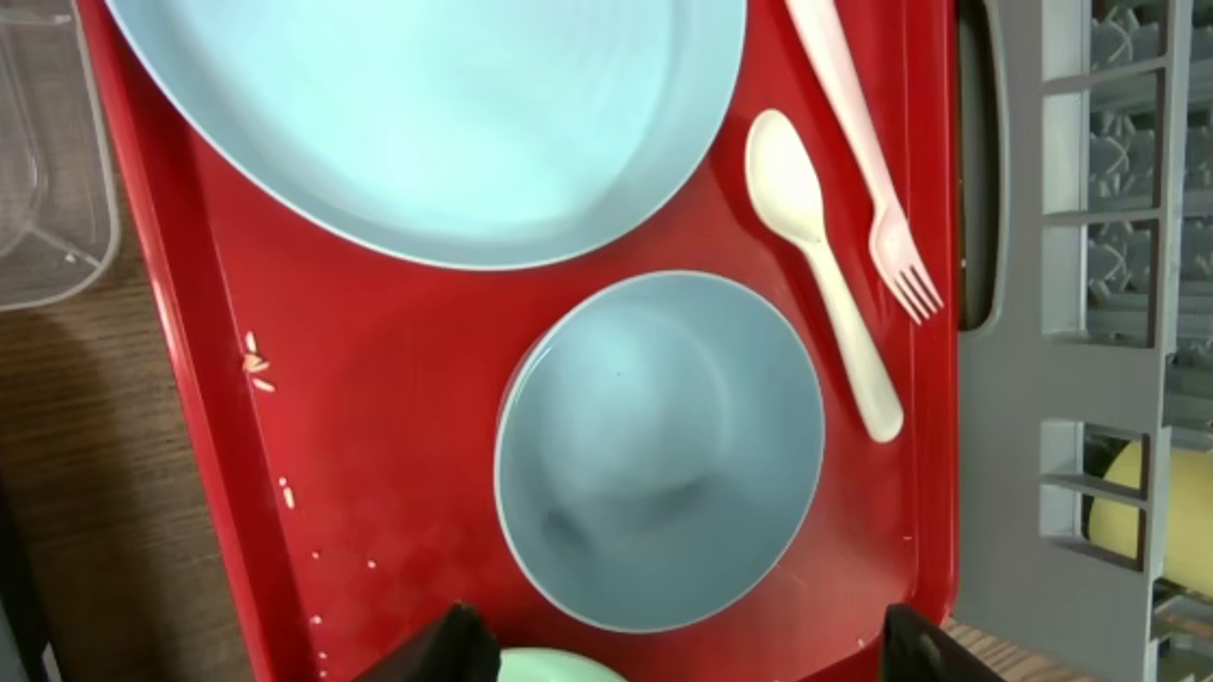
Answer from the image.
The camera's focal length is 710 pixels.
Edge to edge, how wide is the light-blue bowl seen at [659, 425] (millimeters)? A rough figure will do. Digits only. 115
